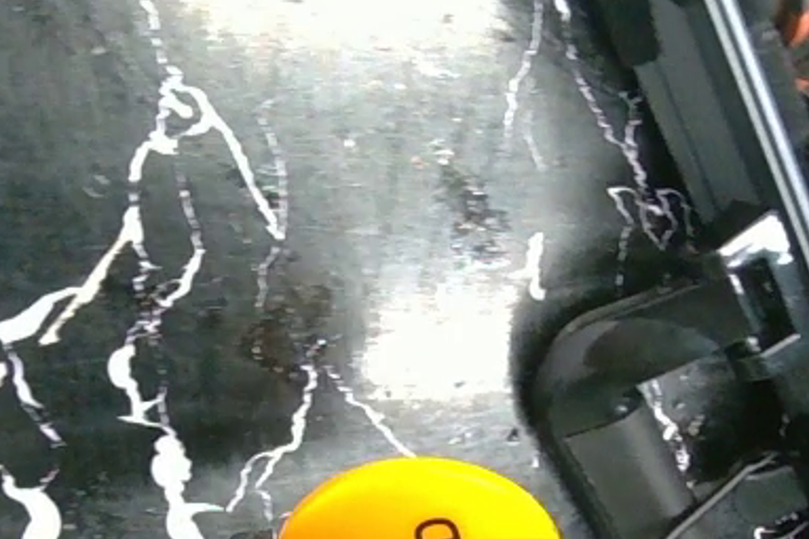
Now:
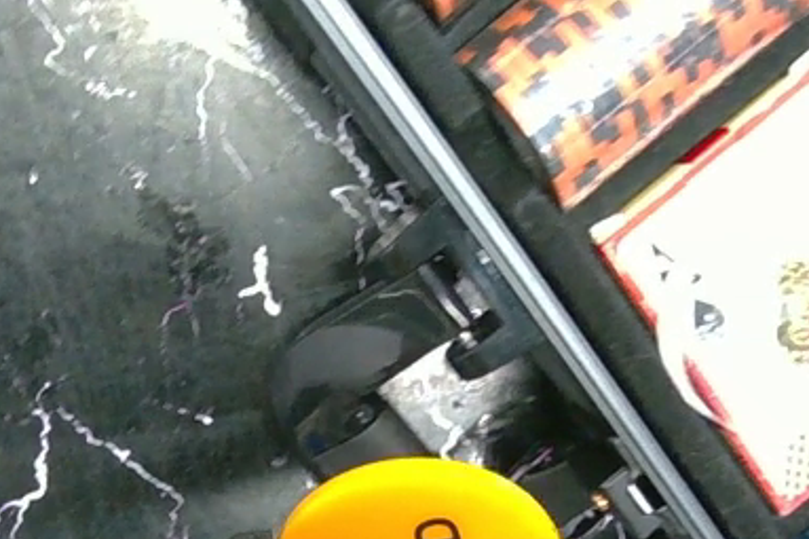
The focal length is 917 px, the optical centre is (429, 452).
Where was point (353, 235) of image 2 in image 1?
[620, 234]
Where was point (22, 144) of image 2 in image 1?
[345, 109]
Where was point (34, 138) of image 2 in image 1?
[358, 104]
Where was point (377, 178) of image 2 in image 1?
[650, 184]
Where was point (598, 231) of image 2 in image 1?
out of view
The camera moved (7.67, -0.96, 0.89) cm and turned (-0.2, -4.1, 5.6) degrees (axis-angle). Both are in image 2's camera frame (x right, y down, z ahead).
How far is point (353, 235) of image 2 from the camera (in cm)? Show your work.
In image 1: (620, 234)
Lens distortion: small
With the camera's turn undone = (620, 234) rotated by (0.2, 4.1, -5.6) degrees = (667, 206)
Parallax in x = 667 − 353 = 314 px
Pixels from centre = 667 − 429 = 238 px
Depth = (focal length × move right − pixels from centre × move ahead) / parallax = (917 × 7.67 − 238 × 0.89) / 314 = (7033.39 − 211.82) / 314 = 6821.57 / 314 = 21.7 cm
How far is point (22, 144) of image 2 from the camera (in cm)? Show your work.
In image 1: (345, 109)
Lens distortion: small
With the camera's turn undone = (345, 109) rotated by (0.2, 4.1, -5.6) degrees = (378, 114)
Parallax in x = 378 − 22 = 356 px
Pixels from centre = 378 − 429 = -51 px
Depth = (focal length × move right − pixels from centre × move ahead) / parallax = (917 × 7.67 − (-51) × 0.89) / 356 = (7033.39 − (-45.39)) / 356 = 7078.78 / 356 = 19.9 cm
